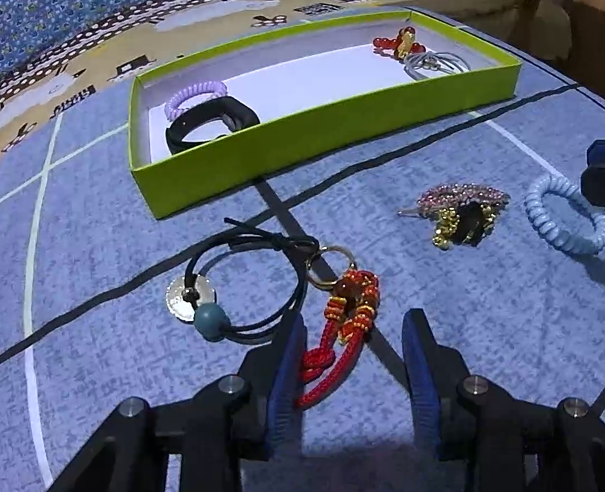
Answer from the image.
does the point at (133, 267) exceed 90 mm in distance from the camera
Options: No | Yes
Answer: Yes
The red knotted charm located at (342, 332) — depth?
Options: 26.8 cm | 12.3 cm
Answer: 12.3 cm
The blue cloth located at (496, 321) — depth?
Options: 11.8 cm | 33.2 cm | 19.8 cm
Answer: 11.8 cm
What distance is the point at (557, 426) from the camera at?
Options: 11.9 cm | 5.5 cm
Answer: 5.5 cm
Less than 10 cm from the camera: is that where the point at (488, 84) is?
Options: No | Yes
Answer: No
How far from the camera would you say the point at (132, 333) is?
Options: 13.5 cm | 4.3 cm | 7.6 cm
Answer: 13.5 cm
